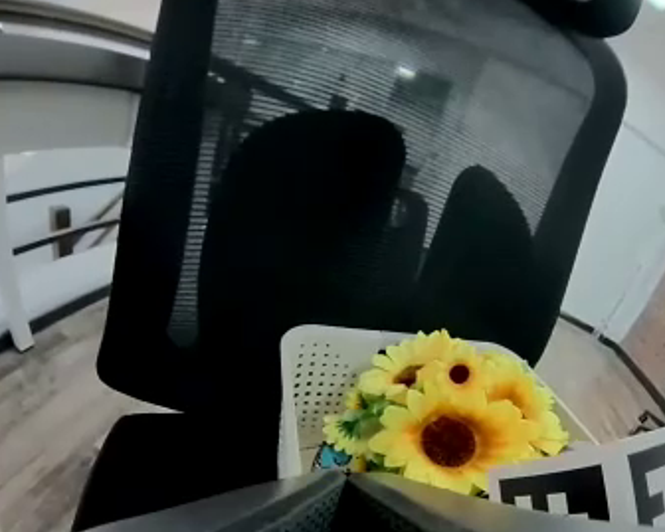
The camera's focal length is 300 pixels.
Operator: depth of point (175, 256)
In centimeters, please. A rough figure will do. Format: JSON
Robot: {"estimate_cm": 20}
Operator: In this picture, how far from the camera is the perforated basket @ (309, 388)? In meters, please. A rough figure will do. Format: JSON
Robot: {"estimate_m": 0.24}
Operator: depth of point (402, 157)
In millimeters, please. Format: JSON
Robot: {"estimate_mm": 235}
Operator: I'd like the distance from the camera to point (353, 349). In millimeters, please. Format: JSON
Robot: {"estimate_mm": 248}
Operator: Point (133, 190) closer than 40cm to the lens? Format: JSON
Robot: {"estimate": true}
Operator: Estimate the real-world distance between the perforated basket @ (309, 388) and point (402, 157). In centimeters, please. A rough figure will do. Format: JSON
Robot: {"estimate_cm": 21}
